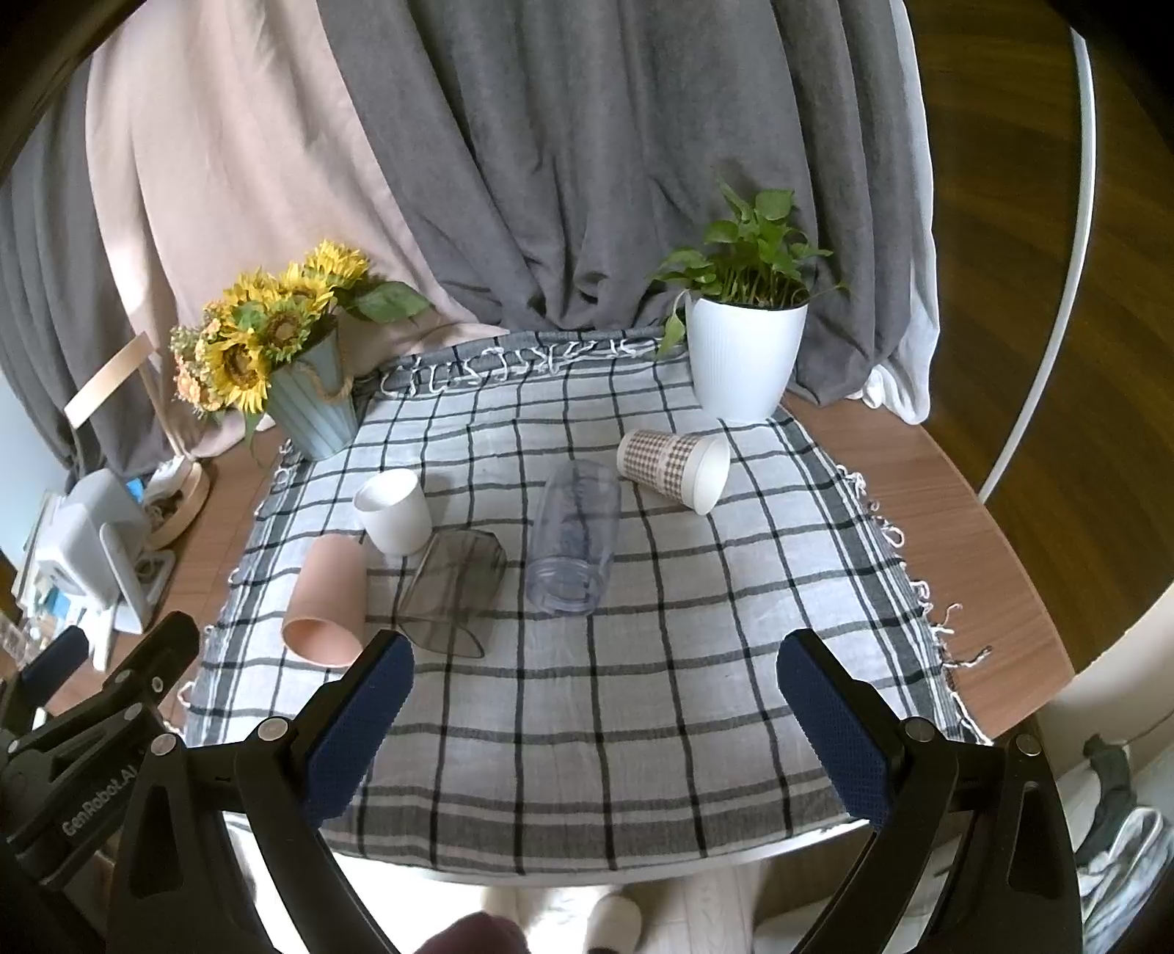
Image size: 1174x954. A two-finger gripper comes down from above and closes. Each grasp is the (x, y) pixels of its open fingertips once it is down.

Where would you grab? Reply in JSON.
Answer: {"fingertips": [[528, 531], [631, 536]]}

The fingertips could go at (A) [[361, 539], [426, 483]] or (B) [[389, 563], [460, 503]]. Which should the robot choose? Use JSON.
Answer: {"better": "A", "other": "misses"}

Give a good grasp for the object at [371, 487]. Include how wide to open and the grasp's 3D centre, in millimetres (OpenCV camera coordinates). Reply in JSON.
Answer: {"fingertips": [[357, 532], [433, 487]], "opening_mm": 90, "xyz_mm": [-195, 6, 414]}

